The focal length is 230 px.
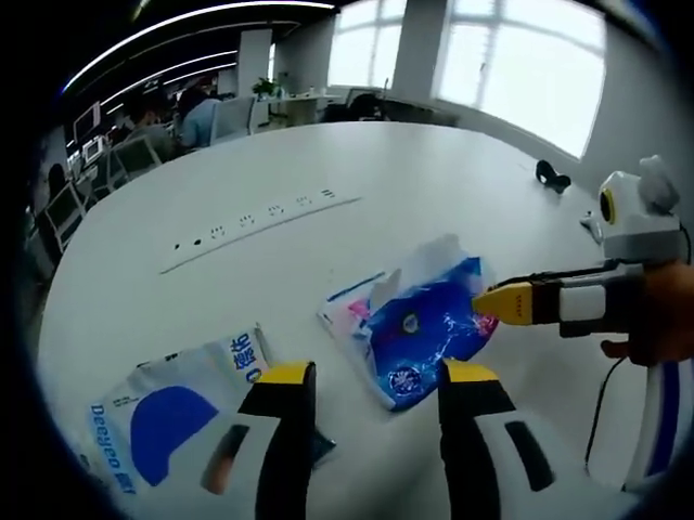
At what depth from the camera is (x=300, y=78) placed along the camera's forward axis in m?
3.570

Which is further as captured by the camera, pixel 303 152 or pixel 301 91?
pixel 301 91

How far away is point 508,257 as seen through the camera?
0.896 ft

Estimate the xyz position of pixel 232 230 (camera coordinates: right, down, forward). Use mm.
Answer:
(-173, -47, 250)

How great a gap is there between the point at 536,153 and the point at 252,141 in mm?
2238

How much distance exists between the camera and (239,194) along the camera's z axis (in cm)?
31.5

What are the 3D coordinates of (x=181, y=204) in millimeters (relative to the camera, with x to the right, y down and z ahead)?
(-327, -110, 289)

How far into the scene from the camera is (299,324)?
176 mm

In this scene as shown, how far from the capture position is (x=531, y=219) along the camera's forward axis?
1.242ft

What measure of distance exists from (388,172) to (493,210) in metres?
0.211

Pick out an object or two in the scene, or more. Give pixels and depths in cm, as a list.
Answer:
- long socket strip (260,222): 26.5 cm
- white table (358,173): 39.6 cm
- blue tissue pack (418,332): 16.7 cm

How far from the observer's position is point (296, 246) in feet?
0.790

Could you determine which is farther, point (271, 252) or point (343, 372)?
point (271, 252)

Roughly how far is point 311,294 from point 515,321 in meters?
0.165

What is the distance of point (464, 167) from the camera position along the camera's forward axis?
52.9 cm

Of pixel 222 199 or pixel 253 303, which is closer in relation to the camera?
pixel 253 303

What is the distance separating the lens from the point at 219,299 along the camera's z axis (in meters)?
0.179

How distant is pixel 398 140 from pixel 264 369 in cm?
70.3
